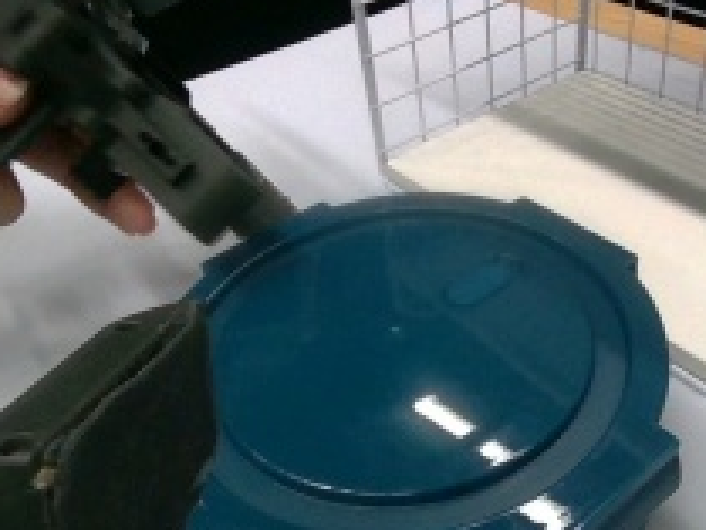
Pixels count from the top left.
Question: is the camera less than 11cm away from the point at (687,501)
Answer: nope

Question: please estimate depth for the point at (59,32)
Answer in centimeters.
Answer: 22.3

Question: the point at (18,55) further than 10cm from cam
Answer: yep

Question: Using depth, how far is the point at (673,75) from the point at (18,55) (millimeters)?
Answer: 360

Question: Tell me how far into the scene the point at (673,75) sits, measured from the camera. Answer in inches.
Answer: 17.1

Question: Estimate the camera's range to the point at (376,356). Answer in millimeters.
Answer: 201

